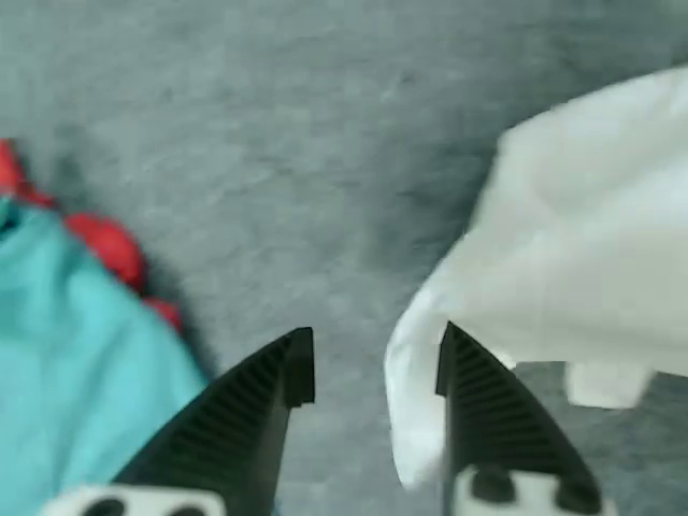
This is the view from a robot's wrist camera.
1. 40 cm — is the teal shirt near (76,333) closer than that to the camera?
Yes
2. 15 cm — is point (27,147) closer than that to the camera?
No
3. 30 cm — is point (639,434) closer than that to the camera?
Yes
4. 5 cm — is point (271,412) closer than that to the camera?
No
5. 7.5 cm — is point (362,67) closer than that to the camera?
No
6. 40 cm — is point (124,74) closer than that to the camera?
Yes
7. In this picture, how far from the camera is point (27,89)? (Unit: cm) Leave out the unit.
19.8
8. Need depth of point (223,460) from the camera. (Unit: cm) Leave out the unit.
8.6
